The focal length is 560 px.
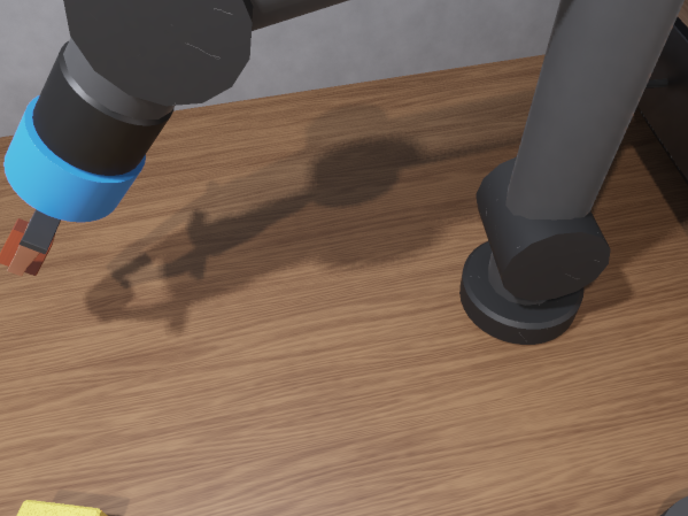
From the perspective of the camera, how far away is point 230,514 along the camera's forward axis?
0.448 meters

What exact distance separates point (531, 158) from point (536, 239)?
0.064 metres

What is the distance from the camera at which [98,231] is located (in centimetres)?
66.4

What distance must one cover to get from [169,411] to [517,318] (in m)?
0.329

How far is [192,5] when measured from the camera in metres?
0.265

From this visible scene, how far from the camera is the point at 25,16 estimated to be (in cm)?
68.4

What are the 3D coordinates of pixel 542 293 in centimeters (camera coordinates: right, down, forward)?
(17.3, 3.1, 48.2)

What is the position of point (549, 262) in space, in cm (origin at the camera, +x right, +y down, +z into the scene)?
(16.7, 0.4, 45.0)

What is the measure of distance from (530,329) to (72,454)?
0.420 meters

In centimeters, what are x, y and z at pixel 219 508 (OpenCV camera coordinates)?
(-10.0, 20.2, 45.1)

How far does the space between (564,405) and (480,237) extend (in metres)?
0.207

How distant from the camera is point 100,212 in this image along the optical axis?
393mm

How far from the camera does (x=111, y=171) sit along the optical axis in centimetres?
36.3

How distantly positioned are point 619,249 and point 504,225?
0.219 m

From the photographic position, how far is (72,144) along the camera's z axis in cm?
34.0

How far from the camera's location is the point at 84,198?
370 millimetres

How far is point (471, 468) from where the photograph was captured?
1.511ft

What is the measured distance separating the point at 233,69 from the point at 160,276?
0.371 m
